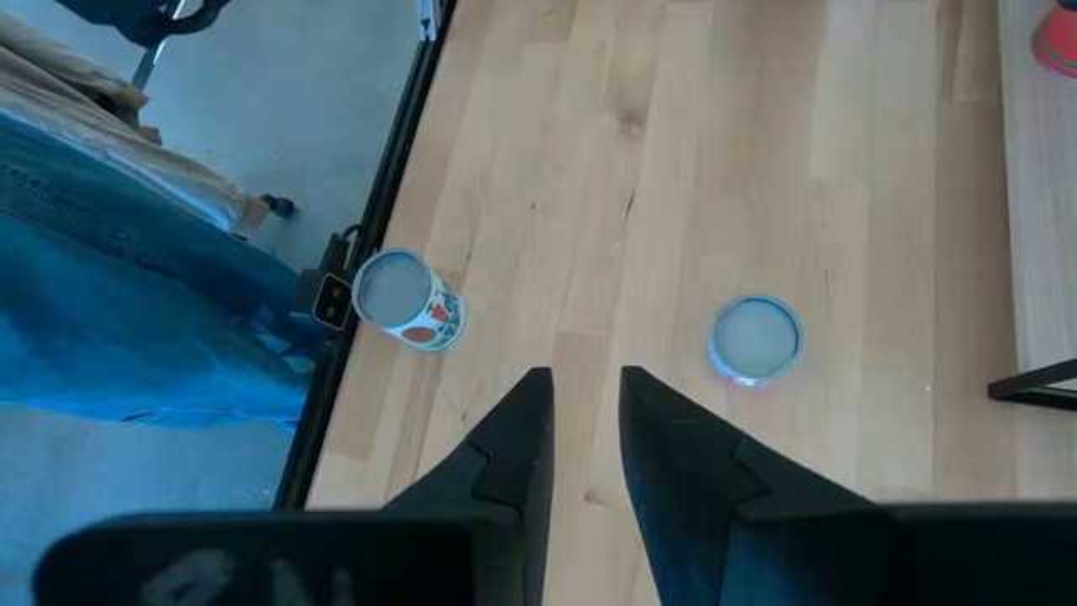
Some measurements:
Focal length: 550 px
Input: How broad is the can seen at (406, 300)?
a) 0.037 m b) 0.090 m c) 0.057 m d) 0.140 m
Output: c
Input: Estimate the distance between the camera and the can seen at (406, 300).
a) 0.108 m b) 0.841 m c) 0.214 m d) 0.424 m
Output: d
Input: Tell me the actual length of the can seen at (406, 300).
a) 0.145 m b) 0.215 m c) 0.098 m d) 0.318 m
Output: c
